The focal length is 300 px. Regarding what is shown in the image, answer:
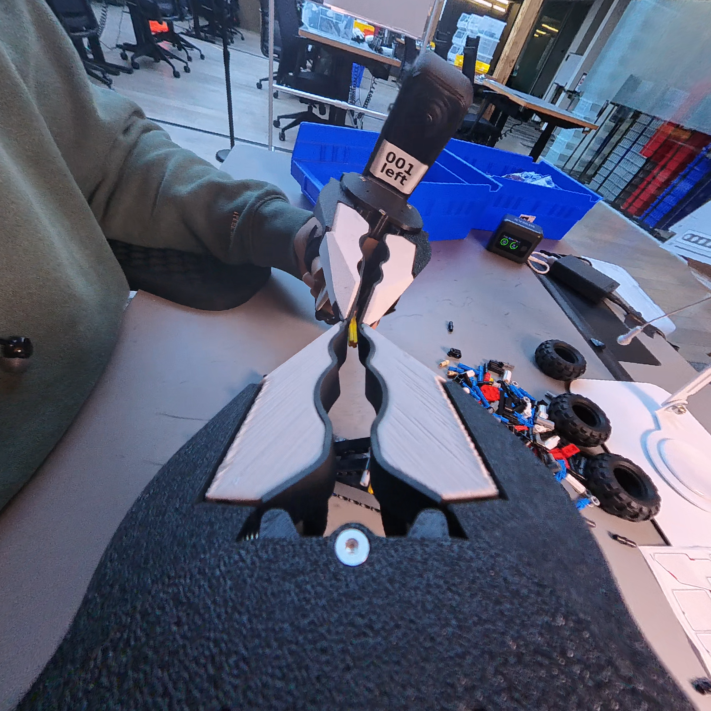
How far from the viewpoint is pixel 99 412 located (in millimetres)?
222

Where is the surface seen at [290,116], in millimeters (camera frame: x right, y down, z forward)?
(-614, -2267, 2833)

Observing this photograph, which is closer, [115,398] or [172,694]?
[172,694]

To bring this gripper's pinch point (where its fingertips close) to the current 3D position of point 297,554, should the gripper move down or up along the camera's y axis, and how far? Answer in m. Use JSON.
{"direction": "down", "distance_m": 0.048}

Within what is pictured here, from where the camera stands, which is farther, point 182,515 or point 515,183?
point 515,183

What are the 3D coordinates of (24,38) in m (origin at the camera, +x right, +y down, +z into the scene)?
(-0.225, -0.215, 0.202)

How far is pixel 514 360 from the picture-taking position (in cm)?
37.1

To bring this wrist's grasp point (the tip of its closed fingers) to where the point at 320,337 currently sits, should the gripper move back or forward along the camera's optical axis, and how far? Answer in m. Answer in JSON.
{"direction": "back", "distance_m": 0.033}

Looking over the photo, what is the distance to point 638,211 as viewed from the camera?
3.891m

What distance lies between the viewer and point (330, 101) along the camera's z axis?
6.878 feet

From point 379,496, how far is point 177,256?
13.71 inches

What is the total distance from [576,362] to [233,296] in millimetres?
405

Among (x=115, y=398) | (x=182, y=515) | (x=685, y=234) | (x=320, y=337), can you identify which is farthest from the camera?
(x=685, y=234)

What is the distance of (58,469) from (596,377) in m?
0.539

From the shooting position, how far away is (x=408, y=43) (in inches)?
86.09

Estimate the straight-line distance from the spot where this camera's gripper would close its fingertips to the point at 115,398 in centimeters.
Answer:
20.8

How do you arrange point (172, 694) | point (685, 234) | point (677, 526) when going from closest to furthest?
1. point (172, 694)
2. point (677, 526)
3. point (685, 234)

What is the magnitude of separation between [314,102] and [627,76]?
4287 mm

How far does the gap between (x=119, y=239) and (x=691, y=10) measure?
620.8cm

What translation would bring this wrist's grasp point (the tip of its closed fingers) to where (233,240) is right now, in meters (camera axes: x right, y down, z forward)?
(-0.124, -0.103, 0.152)

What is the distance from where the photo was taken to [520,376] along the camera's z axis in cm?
35.4

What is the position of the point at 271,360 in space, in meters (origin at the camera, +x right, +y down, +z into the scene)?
(-0.081, 0.004, 0.288)

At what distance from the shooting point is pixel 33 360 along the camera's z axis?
18.7 centimetres

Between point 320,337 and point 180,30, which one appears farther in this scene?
point 180,30

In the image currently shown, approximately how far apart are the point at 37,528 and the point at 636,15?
6.941 meters

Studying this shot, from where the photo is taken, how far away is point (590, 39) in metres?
4.528

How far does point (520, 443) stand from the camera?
7.6 centimetres
